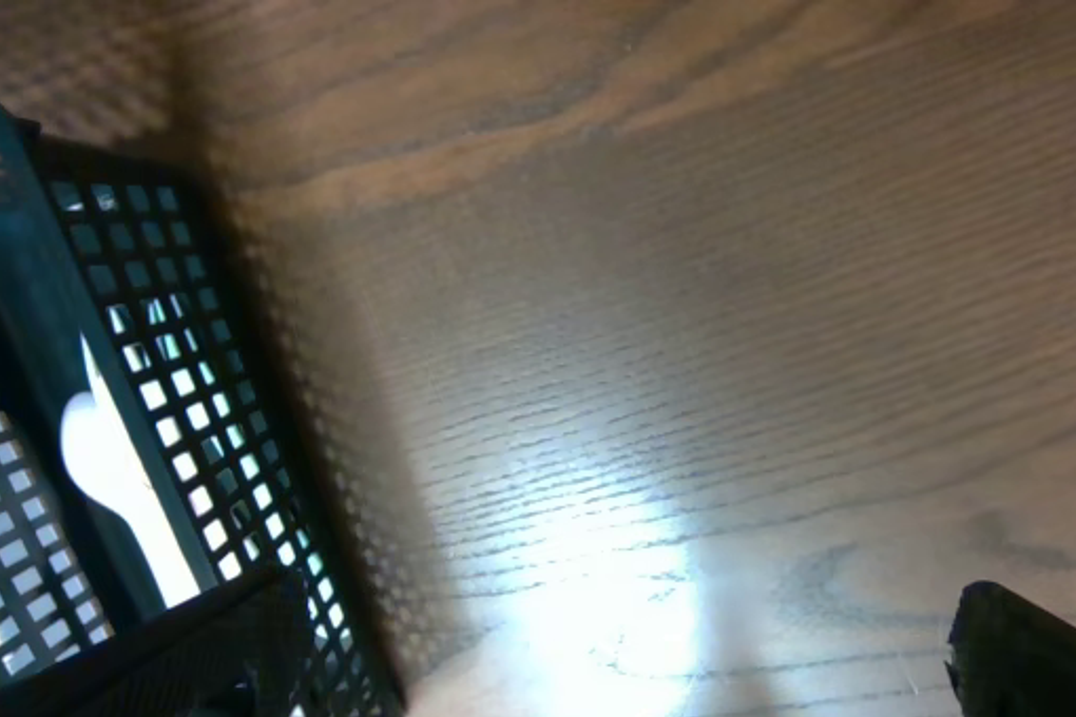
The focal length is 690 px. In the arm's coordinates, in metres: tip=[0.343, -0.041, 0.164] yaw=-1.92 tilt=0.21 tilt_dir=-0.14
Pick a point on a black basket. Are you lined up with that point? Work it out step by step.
Black basket: at (93, 277)
Where the gripper would land: (646, 364)
Error right in the image ≈ -0.156 m
Error up in the image ≈ 0.039 m
Image right, in the arm's axes = (cos(yaw), sin(yaw)) = (cos(-1.92), sin(-1.92)) = (-0.342, -0.940)
Image up, in the arm's axes = (-sin(yaw), cos(yaw)) = (0.940, -0.342)
Move = error right · image right + error up · image up = -0.156 · (-0.342, -0.940) + 0.039 · (0.940, -0.342) = (0.090, 0.133) m
New position = tip + move = (0.343, -0.041) + (0.090, 0.133) = (0.433, 0.092) m
Distance to move = √(0.090² + 0.133²) = 0.161 m
Lined up (within 0.02 m)? 0.161 ≥ 0.02, so no
